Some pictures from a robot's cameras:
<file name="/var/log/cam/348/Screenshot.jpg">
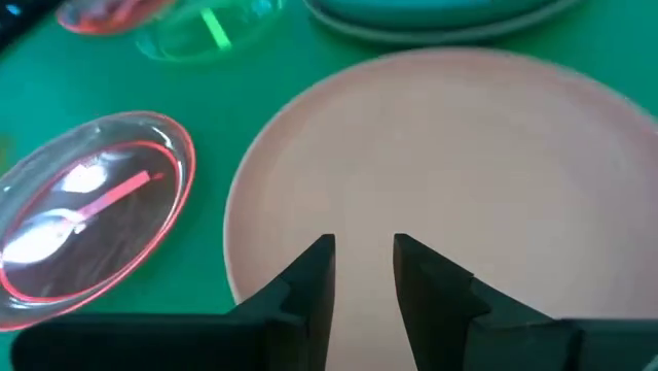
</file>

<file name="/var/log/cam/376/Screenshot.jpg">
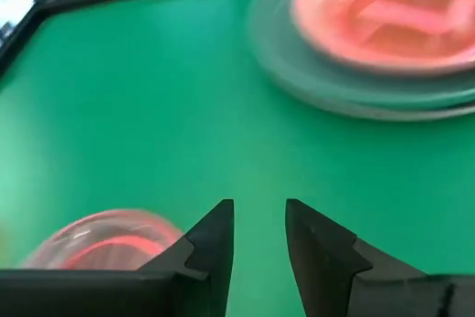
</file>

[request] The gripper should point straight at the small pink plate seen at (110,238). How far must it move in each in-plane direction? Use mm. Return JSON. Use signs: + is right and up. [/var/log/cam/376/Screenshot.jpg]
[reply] {"right_mm": -100, "up_mm": -76}
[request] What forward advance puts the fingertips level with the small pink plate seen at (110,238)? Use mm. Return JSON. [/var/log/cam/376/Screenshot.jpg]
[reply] {"result_mm": 90}
